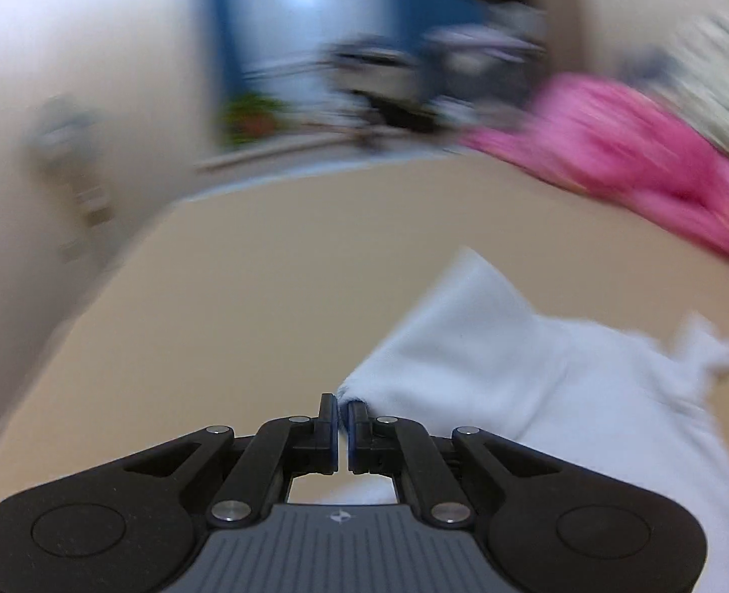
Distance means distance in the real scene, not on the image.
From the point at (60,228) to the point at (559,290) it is 2.0 m.
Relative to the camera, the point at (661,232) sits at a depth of 0.7 m.
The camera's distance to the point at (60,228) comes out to 1.4 m.
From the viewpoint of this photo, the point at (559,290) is 0.6 m away.
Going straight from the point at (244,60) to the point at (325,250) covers 2.0 m.
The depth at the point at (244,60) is 2.0 m.
